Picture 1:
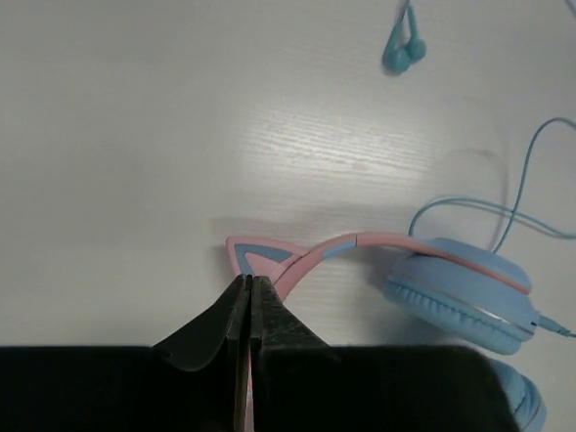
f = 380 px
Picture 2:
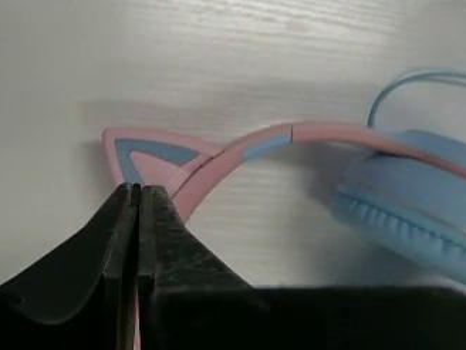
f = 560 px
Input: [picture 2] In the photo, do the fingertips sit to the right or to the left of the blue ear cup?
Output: left
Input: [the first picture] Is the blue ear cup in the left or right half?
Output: right
